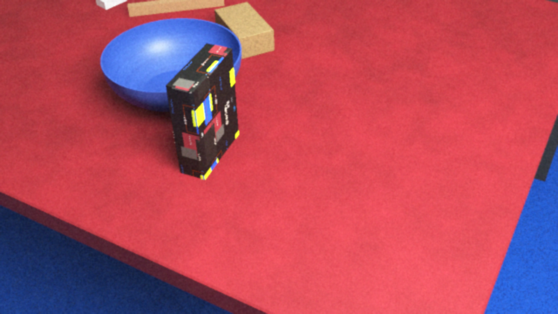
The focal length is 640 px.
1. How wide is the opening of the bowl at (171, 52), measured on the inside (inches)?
Approximately 6.9 inches.
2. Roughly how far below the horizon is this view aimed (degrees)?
Approximately 41°.
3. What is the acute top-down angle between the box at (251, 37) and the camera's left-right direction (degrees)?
Approximately 65°.
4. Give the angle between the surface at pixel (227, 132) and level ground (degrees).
Approximately 90°.
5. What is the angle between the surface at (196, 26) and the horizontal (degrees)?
Approximately 83°.
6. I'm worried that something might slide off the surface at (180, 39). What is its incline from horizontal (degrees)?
Approximately 58°.
